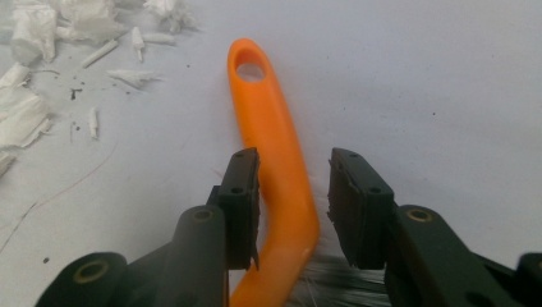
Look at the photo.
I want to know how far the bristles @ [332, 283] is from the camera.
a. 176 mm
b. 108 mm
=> b
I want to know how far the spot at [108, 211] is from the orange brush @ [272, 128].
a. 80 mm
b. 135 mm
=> a
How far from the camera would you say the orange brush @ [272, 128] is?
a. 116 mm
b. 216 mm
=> a
